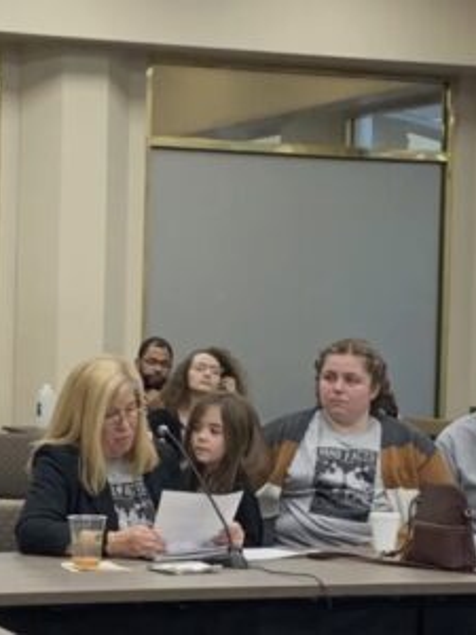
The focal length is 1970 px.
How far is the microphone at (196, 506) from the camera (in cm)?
488.7
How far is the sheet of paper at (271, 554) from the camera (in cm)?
507.8
